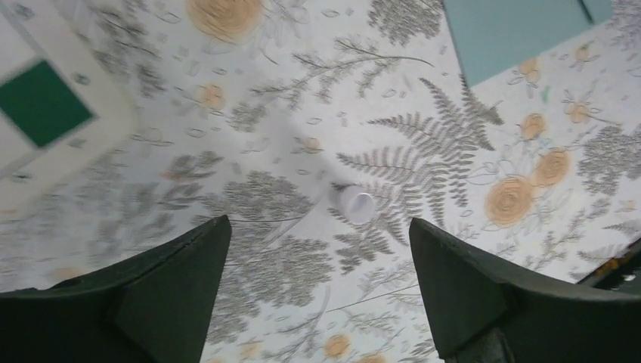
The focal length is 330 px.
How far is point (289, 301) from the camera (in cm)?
23.6
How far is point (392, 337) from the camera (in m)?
0.263
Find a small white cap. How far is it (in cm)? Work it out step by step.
Position in the image: (354, 200)
Edge pixels: (342, 190), (371, 219)
Size in pixels = √((371 - 342)² + (219 - 190)²) = 41 px
Real size ≈ 2.9 cm
Depth = focal length × real size / size in pixels = 330 × 2.9 / 41 = 23.3 cm
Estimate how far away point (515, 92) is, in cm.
22.3
